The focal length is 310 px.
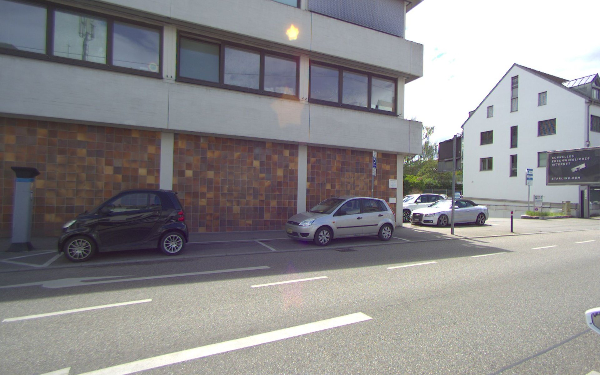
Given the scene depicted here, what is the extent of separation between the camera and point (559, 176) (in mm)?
25947

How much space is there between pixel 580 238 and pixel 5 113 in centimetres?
1922

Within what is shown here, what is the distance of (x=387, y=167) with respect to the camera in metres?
14.9

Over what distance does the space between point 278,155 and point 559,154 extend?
26406 millimetres

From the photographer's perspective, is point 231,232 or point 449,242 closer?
point 449,242

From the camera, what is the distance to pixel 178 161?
11024mm

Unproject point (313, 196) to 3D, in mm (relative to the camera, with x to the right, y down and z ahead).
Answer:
(508, 280, 13310)

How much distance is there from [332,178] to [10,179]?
10.9 meters

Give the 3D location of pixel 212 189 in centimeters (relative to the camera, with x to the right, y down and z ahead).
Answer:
(-336, -2, 1150)

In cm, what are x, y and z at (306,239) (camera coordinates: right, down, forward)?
(12, 151, 972)

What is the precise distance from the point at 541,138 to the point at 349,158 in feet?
100

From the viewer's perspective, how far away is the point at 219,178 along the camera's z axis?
11.6 m

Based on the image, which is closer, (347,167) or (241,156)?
(241,156)

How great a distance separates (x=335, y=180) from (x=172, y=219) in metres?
7.85

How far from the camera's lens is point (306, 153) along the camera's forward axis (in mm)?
13062

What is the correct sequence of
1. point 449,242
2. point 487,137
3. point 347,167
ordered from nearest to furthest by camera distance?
point 449,242 < point 347,167 < point 487,137

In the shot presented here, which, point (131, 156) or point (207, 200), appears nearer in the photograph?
point (131, 156)

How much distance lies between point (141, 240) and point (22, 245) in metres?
3.15

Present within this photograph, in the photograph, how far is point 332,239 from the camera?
31.9ft

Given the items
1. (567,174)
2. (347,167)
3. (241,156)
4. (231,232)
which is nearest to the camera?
(231,232)

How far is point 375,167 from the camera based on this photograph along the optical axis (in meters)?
14.6

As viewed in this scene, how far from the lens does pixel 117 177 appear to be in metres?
10.3

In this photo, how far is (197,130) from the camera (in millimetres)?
11249
